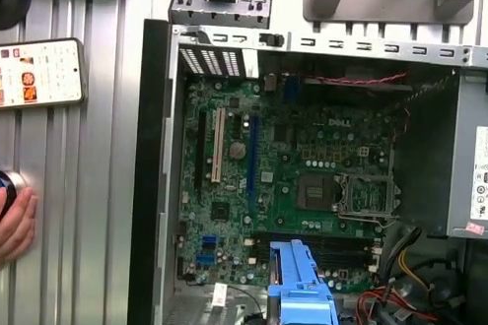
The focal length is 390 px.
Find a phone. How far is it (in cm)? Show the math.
Position in the image: (18, 73)
Edges: (14, 44), (19, 106)
Span in pixels = sqrt((19 - 14)**2 + (106 - 44)**2) = 62 px
Physical span ~ 7.4 cm
Depth = focal length * physical span / span in pixels = 390 * 7.4 / 62 = 46.5 cm
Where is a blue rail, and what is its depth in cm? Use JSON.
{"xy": [304, 310], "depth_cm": 13.5}
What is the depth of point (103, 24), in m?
0.472
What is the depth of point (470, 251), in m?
0.469
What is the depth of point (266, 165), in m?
0.466
